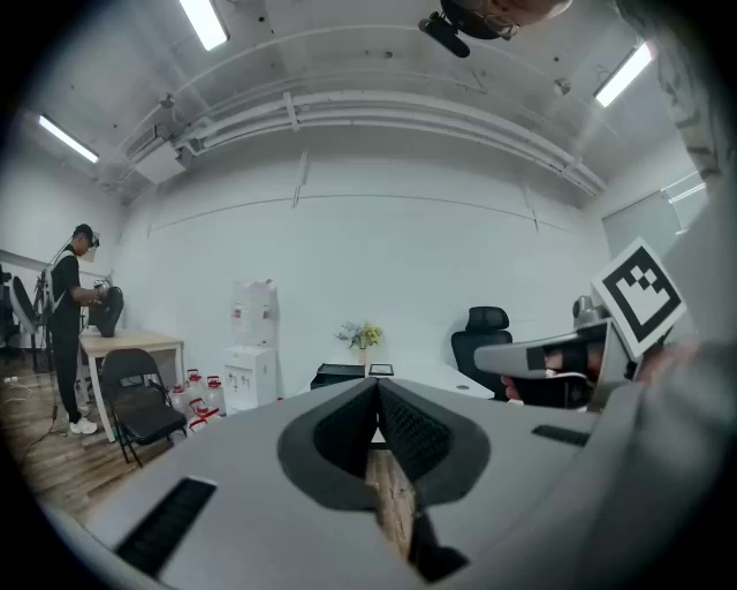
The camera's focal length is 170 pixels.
What is the direct line distance between the box located at column 337, row 375 and point column 283, row 304, in meters? Round it.
0.8 m

Guess how far the box located at column 337, row 375 is from the lens. I need it in meters. Round it.
0.8 m

how far point column 217, row 212 from point column 256, row 183
I need it in meters. Round it.
0.5 m

Less than 2.1 m from the camera: is that where point column 337, row 350 is? (Y/N)
Y

At what distance from the camera does point column 470, row 287 appear, in meters? Round it.
1.3 m

How far off is point column 337, row 350 from point column 397, row 284, in meters? Round it.
0.7 m

